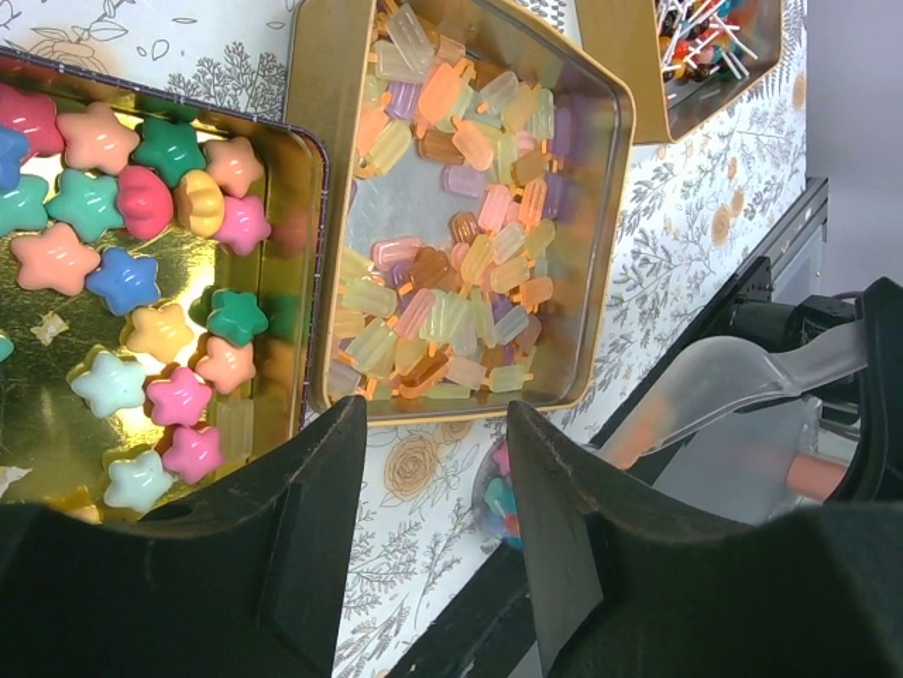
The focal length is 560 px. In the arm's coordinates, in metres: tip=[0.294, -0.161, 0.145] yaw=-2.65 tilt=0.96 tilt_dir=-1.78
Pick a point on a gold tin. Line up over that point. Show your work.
Gold tin: pixel (500, 31)
Where the gripper would land: (287, 357)
Offset right in the picture ≈ 0.117 m
Offset up in the picture ≈ 0.139 m
Picture right, in the arm's axes = (cos(yaw), sin(yaw)) = (cos(-2.65), sin(-2.65)) = (-0.882, -0.472)
Picture up, in the arm's axes = (-sin(yaw), cos(yaw)) = (0.472, -0.882)
Move = offset right × picture right + offset up × picture up = 0.117 × (-0.882, -0.472) + 0.139 × (0.472, -0.882) = (-0.038, -0.178) m
Goal = tip + move = (0.294, -0.161) + (-0.038, -0.178) = (0.256, -0.339) m
Length of the move = √((-0.038)² + (-0.178)²) = 0.182 m
Lined up before the move (within 0.02 m)? 0.182 ≥ 0.02, so no
